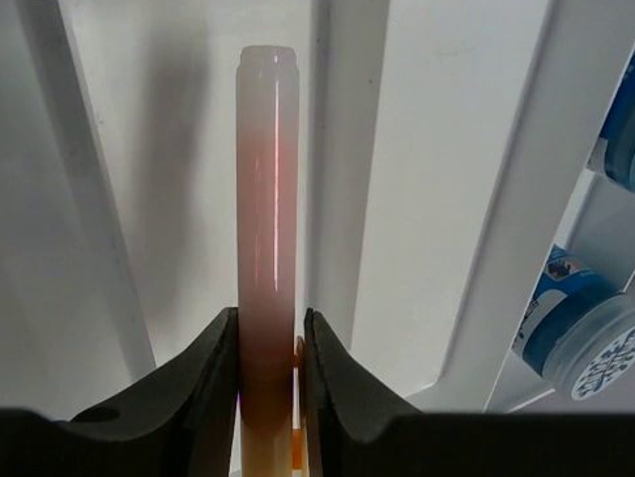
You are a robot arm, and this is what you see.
How far do you reckon the surface at (152, 156) is from the surface at (541, 332) (m)? Digits only.
=> 0.222
What's the distance to the surface at (465, 72) from the camera position (m)? Digits only.
=> 0.204
Tell me how far into the scene the surface at (216, 101) sits, measured from the camera. (Unit: m) Digits only.
=> 0.161
How far from the surface at (160, 413) is the surface at (553, 306) (m)? Digits only.
=> 0.251
Depth comparison between the surface at (160, 413) and the surface at (264, 21): which is farther?
=> surface at (264, 21)
distance from camera to the surface at (541, 332) (m)? Digits only.
=> 0.277
